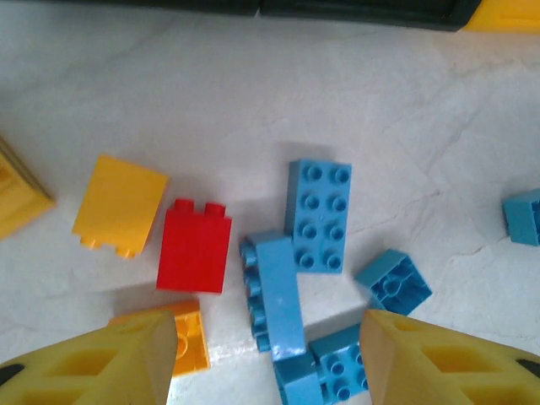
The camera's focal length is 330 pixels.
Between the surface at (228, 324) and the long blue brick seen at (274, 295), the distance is 45mm.
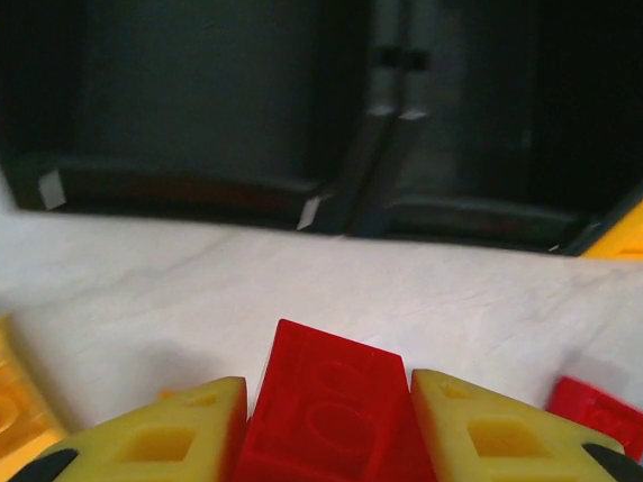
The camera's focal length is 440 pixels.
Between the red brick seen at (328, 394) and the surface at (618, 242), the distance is 188mm.
